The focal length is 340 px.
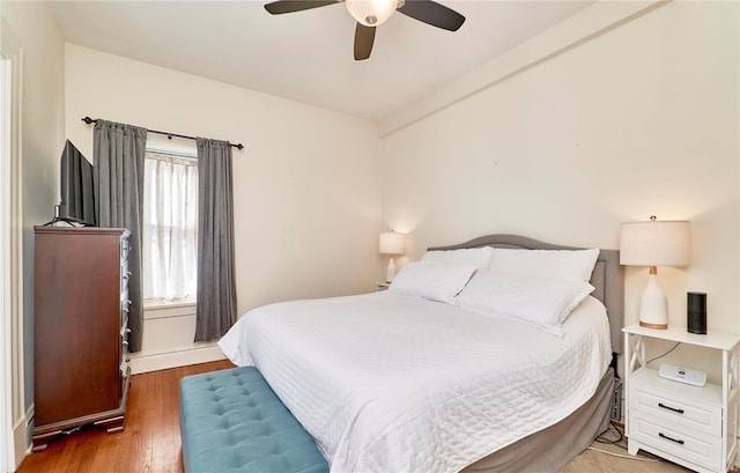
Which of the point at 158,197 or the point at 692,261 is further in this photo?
the point at 158,197

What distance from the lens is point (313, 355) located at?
1496 mm

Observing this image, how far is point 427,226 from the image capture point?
384 centimetres

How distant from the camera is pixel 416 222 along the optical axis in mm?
3986

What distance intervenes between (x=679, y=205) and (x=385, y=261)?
10.1 feet

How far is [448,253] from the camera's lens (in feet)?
10.4

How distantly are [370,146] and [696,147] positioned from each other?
3259 millimetres

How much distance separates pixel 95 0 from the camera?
2.31m

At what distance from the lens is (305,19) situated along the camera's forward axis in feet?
8.06

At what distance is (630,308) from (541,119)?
154cm

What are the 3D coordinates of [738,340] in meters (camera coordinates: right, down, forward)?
(1.89, 0.53, 1.73)

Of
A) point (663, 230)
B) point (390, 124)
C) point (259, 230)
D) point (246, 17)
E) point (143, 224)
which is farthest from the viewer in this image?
point (390, 124)

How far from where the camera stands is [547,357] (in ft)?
5.21

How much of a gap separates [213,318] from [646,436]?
11.1ft

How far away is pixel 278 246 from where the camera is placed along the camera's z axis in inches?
149

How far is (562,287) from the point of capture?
6.63ft

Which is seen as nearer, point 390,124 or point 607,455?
point 607,455

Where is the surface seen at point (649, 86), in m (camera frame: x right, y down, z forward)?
(1.78, -0.96, 2.15)

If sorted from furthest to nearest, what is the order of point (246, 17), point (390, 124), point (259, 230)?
point (390, 124) > point (259, 230) > point (246, 17)

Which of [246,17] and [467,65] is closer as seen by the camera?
[246,17]

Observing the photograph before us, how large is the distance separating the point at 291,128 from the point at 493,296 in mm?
2885

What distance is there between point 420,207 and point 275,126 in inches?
73.9

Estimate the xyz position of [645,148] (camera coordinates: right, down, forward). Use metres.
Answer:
(1.77, -0.56, 2.17)
